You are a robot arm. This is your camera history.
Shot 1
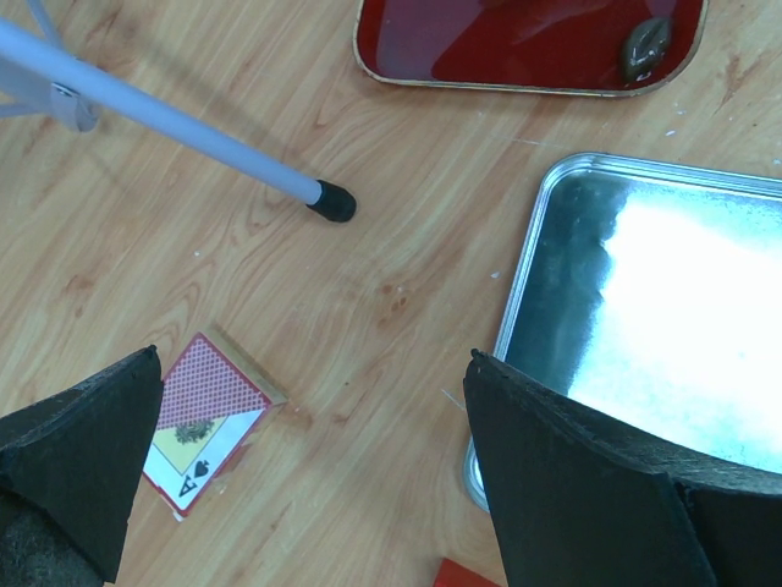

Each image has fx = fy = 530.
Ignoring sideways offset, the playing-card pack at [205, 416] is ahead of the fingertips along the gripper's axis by 6.0 centimeters.
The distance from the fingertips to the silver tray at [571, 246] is 17.9 centimeters.
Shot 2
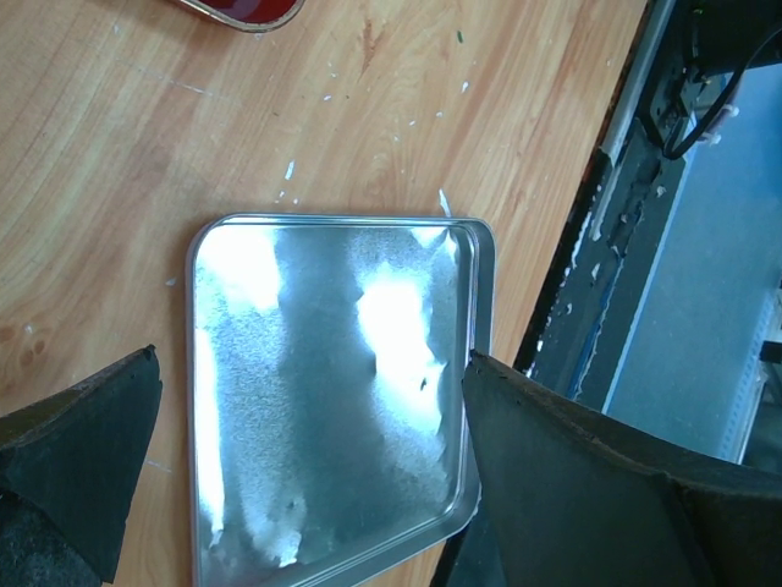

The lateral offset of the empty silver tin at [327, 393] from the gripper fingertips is 0.6 centimeters to the right.
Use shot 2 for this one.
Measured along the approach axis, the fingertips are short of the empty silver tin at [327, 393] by 4.5 centimeters.
